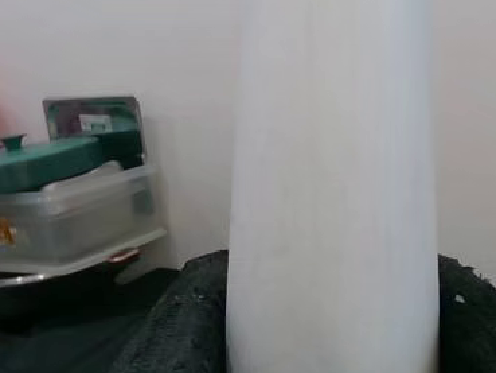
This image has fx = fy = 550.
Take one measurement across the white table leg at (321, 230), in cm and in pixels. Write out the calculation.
Actual size ~ 2.8 cm
Edge pixels: (230, 231), (436, 229)
Size in the image = sqrt((436 - 230)**2 + (231 - 229)**2) = 206 px
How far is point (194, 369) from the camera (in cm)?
6.3
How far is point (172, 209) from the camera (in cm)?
94.8
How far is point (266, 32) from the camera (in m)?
0.07
